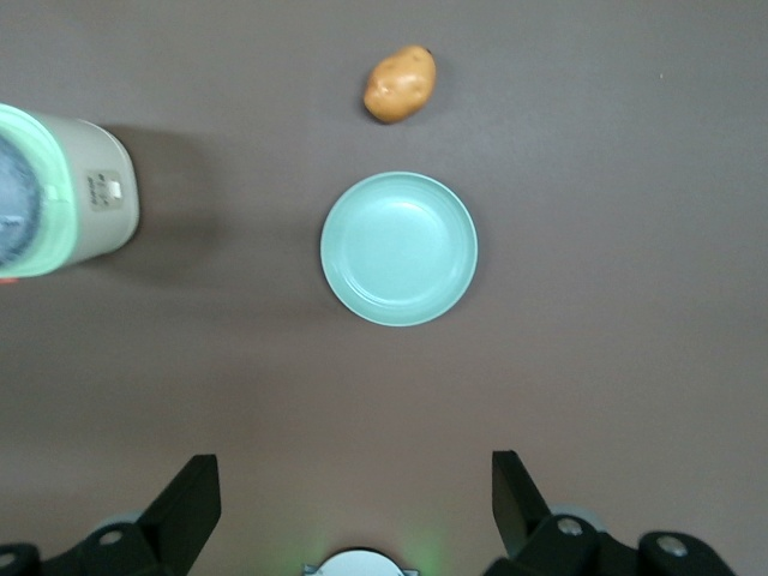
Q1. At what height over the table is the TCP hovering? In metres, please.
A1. 0.47

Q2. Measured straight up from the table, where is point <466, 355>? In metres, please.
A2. 0.00

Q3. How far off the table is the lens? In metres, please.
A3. 0.60

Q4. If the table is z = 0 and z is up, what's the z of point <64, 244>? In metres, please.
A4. 0.16

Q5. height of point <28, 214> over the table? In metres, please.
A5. 0.18

